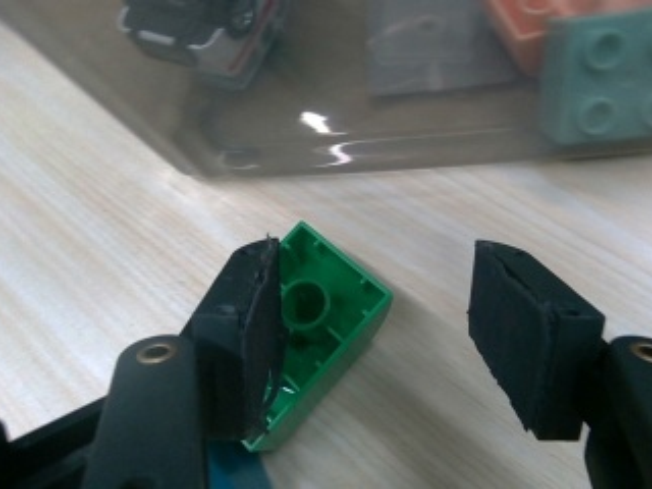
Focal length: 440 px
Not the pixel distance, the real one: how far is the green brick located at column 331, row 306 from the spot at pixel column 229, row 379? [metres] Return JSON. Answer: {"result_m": 0.030}
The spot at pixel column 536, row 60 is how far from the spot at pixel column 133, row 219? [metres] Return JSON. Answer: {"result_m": 0.143}
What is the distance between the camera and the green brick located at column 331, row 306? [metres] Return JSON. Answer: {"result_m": 0.092}
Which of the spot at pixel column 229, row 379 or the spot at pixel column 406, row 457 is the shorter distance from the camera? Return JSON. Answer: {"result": "spot at pixel column 229, row 379"}
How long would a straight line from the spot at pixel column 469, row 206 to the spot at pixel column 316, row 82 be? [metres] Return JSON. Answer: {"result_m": 0.076}
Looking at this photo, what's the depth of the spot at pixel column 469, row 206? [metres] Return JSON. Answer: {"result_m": 0.137}
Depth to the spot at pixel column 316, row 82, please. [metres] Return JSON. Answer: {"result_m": 0.167}
